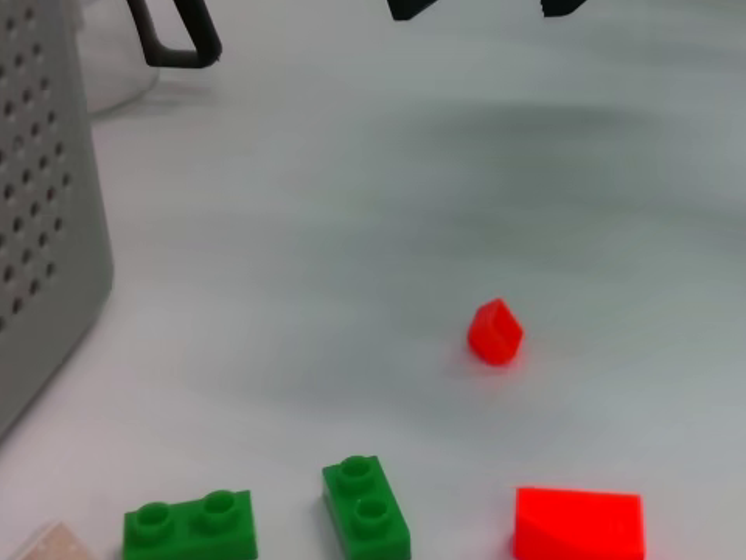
d(the red wedge at column 578, row 542, the red cube at column 496, row 332) - 0.095m
breadth of the red cube - 0.019m
lens-to-red wedge distance - 0.226m
